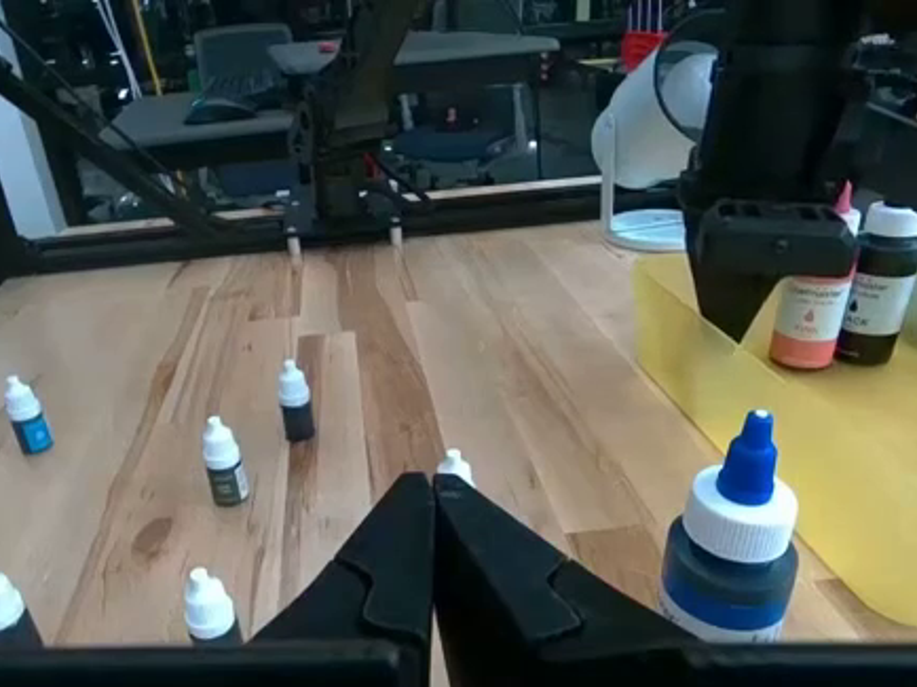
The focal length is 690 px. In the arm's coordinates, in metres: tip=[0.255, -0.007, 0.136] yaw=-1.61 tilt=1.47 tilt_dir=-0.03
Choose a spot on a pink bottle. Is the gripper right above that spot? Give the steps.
Pink bottle: at (812, 307)
Where the gripper would land: below the image
Gap right in the image ≈ 0.243 m
Gap up in the image ≈ 0.286 m
Image right, in the arm's axes = (cos(yaw), sin(yaw)) = (cos(-1.61), sin(-1.61)) = (-0.039, -0.999)
Image up, in the arm's axes = (-sin(yaw), cos(yaw)) = (0.999, -0.039)
Move = gap right × image right + gap up × image up = 0.243 × (-0.039, -0.999) + 0.286 × (0.999, -0.039) = (0.276, -0.254) m
New position = tip + move = (0.255, -0.007) + (0.276, -0.254) = (0.531, -0.261) m
Distance to move = √(0.276² + (-0.254)²) = 0.375 m
Lined up (within 0.02 m)? 0.375 ≥ 0.02, so no
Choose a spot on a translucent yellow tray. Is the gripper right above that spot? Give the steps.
Translucent yellow tray: at (905, 434)
Where the gripper would land: below the image
Gap right in the image ≈ 0.263 m
Gap up in the image ≈ 0.218 m
Image right, in the arm's axes = (cos(yaw), sin(yaw)) = (cos(-1.61), sin(-1.61)) = (-0.039, -0.999)
Image up, in the arm's axes = (-sin(yaw), cos(yaw)) = (0.999, -0.039)
Move = gap right × image right + gap up × image up = 0.263 × (-0.039, -0.999) + 0.218 × (0.999, -0.039) = (0.208, -0.271) m
New position = tip + move = (0.255, -0.007) + (0.208, -0.271) = (0.463, -0.278) m
Distance to move = √(0.208² + (-0.271)²) = 0.342 m
Lined up (within 0.02 m)? 0.342 ≥ 0.02, so no
